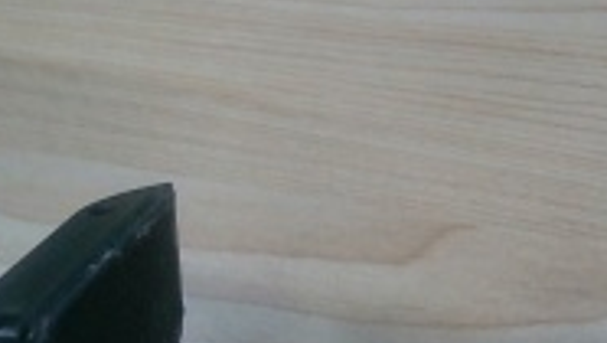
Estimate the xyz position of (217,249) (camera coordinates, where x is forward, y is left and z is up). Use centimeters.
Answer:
(15.4, 1.8, -1.7)

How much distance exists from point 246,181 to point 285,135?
0.055ft

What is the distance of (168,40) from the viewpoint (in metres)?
0.205

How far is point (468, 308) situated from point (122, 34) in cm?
12.7

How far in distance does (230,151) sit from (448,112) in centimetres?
5.5

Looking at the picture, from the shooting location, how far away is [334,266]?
0.488 feet

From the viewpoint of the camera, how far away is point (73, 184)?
0.560 ft

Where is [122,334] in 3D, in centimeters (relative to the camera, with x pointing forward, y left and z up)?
(8.2, 2.0, -1.8)

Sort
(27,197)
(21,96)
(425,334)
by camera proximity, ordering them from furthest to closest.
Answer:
(21,96) > (27,197) > (425,334)

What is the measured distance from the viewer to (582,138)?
6.57 inches

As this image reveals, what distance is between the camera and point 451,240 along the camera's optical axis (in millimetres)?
150

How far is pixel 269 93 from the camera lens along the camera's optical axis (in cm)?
18.6

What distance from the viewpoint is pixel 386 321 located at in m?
0.139

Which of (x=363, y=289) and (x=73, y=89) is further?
(x=73, y=89)

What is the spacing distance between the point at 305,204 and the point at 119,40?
8.1 centimetres

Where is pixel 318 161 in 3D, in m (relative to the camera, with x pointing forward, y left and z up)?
(0.169, -0.004, 0.002)

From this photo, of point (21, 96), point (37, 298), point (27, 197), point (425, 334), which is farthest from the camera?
point (21, 96)

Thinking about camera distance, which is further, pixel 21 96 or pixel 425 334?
pixel 21 96

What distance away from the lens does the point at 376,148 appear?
0.170 metres

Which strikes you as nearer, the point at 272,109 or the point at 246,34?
the point at 272,109

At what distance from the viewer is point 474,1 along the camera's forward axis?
0.679 ft

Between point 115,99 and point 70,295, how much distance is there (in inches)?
4.87

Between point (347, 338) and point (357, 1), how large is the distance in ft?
0.364
